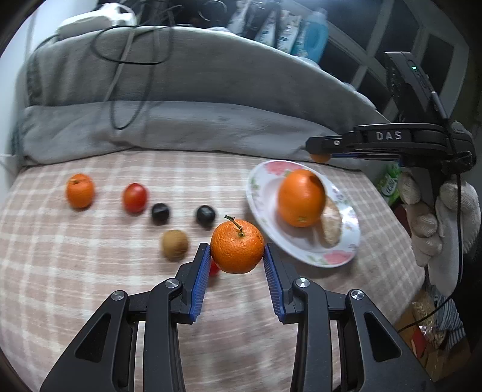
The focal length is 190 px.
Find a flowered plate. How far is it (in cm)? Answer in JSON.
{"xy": [261, 193], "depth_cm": 23.7}
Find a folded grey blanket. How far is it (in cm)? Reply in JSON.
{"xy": [169, 127], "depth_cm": 25.1}
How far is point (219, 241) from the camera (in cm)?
11.3
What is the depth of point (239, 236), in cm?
11.3
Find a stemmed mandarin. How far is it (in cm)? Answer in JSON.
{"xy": [237, 247], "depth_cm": 10.9}
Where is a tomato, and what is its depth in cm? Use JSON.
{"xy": [134, 198], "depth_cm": 17.6}
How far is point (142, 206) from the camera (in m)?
0.184
